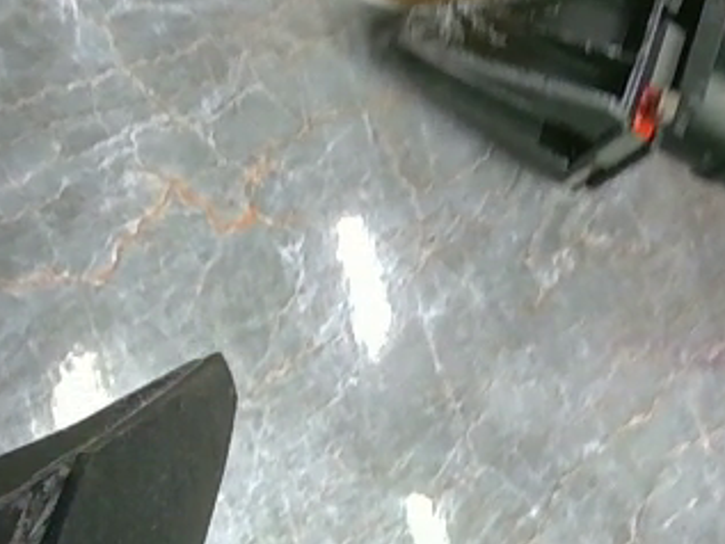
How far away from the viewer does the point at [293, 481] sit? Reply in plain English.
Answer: Estimated at 303 mm.
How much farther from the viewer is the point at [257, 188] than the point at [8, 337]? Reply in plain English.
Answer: It's 44 mm deeper.
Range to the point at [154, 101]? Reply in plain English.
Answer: About 285 mm.
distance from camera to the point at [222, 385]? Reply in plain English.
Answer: Roughly 153 mm.
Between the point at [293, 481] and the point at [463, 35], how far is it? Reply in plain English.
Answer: Roughly 160 mm.
